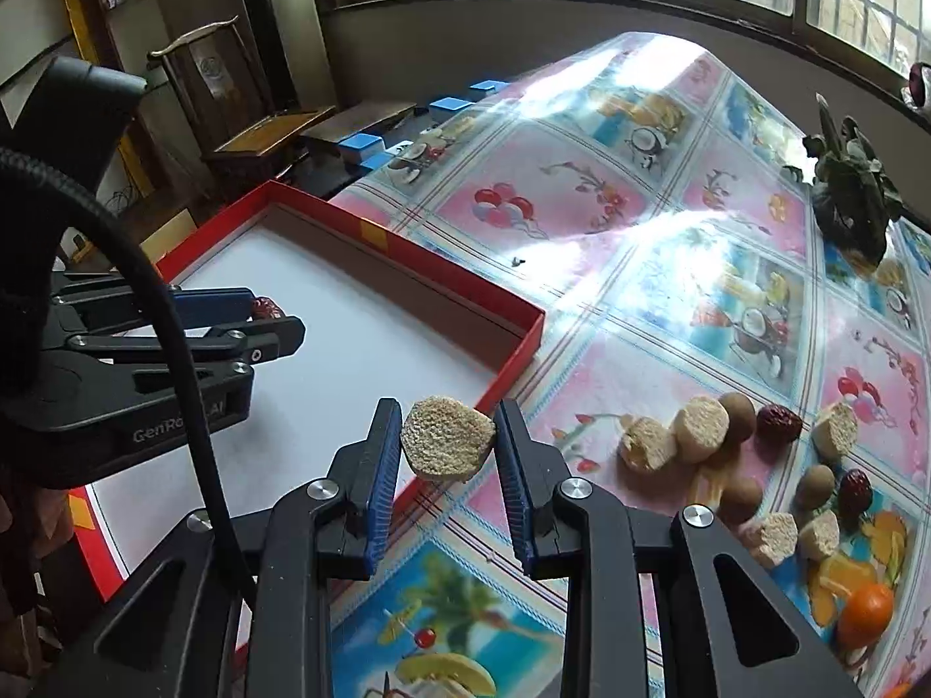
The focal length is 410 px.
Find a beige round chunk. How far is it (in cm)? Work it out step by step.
Position in the image: (447, 439)
Edge pixels: (404, 420), (483, 463)
Apparent size = sqrt((483 - 404)^2 + (463 - 420)^2) = 90 px
True size ≈ 2.6 cm
Depth = focal length * true size / apparent size = 410 * 2.6 / 90 = 11.8 cm
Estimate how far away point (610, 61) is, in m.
0.364
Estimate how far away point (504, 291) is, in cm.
20.3
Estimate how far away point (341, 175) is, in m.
0.378
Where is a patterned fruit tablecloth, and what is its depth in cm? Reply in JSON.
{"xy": [569, 199], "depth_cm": 29.3}
